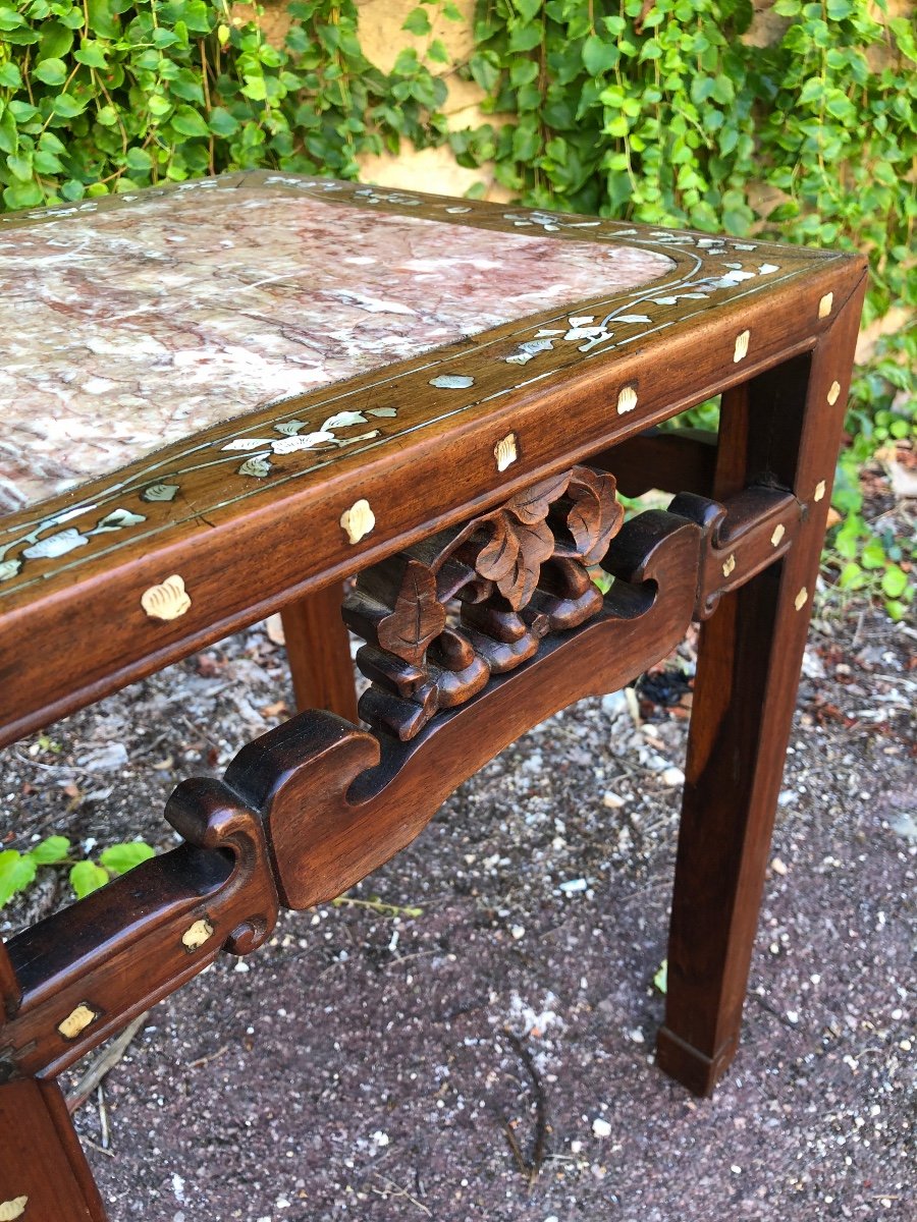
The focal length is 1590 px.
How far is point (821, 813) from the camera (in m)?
1.205
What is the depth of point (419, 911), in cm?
111.3
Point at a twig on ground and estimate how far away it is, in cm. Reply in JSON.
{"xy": [539, 1112], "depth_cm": 94.6}
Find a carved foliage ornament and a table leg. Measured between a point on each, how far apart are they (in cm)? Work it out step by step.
Carved foliage ornament: pixel (488, 594), depth ≈ 62.9 cm
Table leg: pixel (750, 705), depth ≈ 80.8 cm
Difference in the image plane ≈ 14.7 cm
Depth difference = 80.8 - 62.9 = 17.9 cm
Straight-line distance = √(difference in the image plane² + depth difference²) = √(14.7² + 17.9²) = 23.2 cm
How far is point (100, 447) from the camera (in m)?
0.539
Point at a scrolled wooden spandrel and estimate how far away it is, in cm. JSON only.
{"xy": [410, 777], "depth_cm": 61.9}
